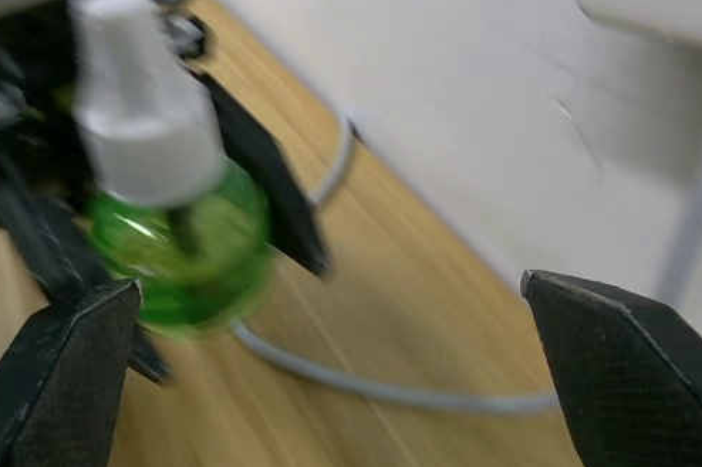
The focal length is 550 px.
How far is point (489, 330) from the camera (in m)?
0.28
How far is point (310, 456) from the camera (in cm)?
24.5
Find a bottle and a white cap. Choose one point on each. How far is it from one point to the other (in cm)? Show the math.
Bottle: at (193, 263), depth ≈ 13.9 cm
White cap: at (142, 111), depth ≈ 12.2 cm
Difference across the image ≈ 3.6 cm
Depth difference = 13.9 − 12.2 = 1.7 cm
Straight-line distance = √(difference across the image² + depth difference²) = √(3.6² + 1.7²) = 4.0 cm
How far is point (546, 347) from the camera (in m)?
0.10
